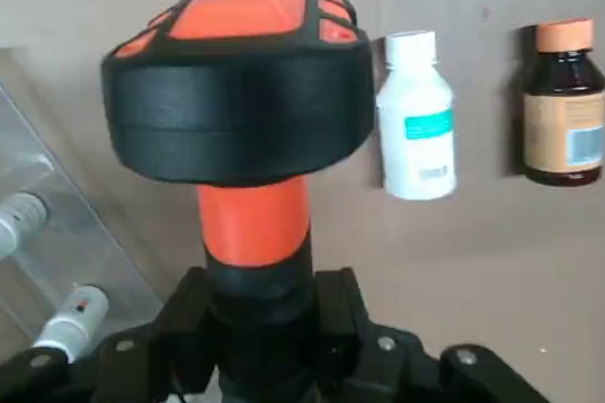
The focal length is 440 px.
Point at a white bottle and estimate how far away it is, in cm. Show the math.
Position in the image: (417, 115)
Edge pixels: (410, 32), (420, 201)
Apparent size = sqrt((420 - 410)^2 + (201 - 32)^2) = 169 px
Actual size ≈ 10.1 cm
Distance from the camera = focal length * actual size / apparent size = 440 * 10.1 / 169 = 26.3 cm
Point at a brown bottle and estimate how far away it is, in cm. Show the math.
Position in the image: (563, 101)
Edge pixels: (564, 21), (564, 185)
Apparent size = 185 - 21 = 164 px
Actual size ≈ 9.9 cm
Distance from the camera = focal length * actual size / apparent size = 440 * 9.9 / 164 = 26.6 cm
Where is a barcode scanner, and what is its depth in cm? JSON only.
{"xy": [238, 113], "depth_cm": 7.5}
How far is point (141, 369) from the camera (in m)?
0.092
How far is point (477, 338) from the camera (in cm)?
35.3
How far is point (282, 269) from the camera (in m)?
0.104
